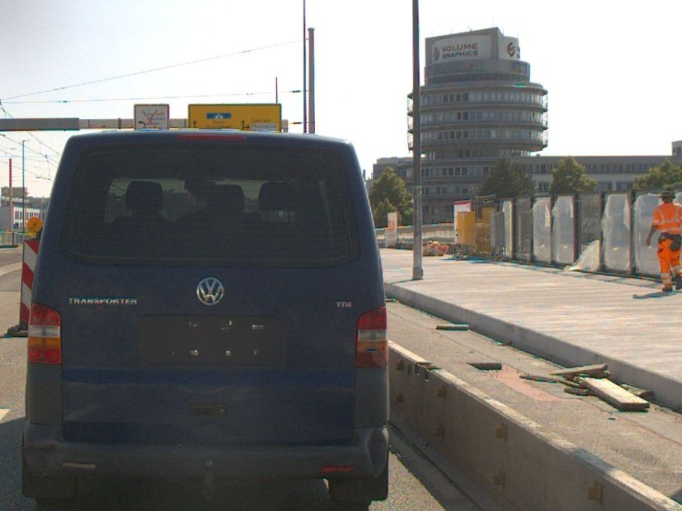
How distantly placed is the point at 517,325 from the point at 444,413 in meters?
8.95

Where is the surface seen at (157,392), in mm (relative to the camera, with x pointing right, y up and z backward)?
(-856, -609, -5708)

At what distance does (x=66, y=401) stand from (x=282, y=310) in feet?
3.59

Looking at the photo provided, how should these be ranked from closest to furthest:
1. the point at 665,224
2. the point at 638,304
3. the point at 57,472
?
1. the point at 57,472
2. the point at 638,304
3. the point at 665,224

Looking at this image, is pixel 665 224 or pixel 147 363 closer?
pixel 147 363

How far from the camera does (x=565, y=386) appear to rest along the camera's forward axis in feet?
42.1

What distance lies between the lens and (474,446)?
753cm

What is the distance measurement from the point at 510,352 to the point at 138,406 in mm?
10608

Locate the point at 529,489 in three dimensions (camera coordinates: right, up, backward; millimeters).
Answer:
(955, -1139, -6483)

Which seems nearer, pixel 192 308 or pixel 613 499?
pixel 613 499

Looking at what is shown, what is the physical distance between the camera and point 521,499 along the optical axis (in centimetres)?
643

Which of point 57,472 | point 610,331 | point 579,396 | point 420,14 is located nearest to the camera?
point 57,472

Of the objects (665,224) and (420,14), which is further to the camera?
(420,14)

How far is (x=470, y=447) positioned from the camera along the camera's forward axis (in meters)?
7.67

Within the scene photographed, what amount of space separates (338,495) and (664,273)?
17615mm

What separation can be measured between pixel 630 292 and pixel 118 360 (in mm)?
17232

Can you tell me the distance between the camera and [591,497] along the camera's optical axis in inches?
218

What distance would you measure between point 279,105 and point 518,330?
2389 inches

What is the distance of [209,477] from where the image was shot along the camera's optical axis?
5679 mm

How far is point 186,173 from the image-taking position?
5737 mm

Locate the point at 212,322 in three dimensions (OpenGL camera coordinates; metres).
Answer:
(-0.60, -0.30, -5.73)

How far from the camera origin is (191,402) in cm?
570

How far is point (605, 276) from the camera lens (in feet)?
88.4
